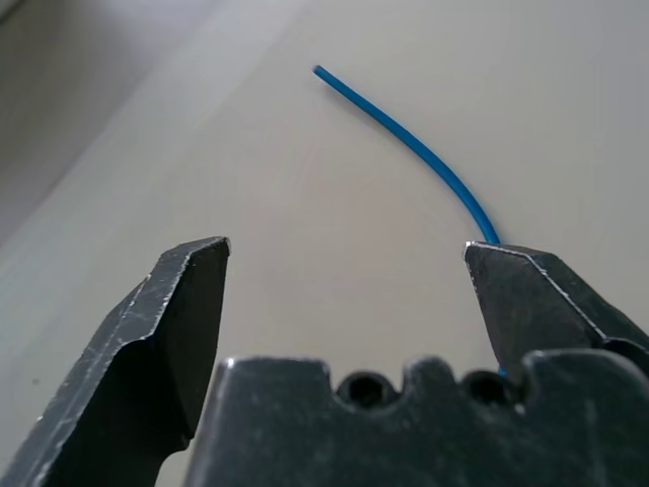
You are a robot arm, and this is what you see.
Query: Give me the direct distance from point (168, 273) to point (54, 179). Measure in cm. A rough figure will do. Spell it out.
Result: twenty centimetres
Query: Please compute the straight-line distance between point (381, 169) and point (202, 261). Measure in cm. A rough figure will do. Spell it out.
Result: eleven centimetres
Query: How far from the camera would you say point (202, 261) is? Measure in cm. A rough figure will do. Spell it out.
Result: eight centimetres
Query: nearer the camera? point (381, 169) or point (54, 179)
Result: point (381, 169)
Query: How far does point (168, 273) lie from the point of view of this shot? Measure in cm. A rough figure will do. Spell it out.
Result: seven centimetres
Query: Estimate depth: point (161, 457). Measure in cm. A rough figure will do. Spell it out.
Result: six centimetres
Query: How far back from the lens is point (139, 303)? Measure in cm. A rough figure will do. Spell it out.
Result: six centimetres
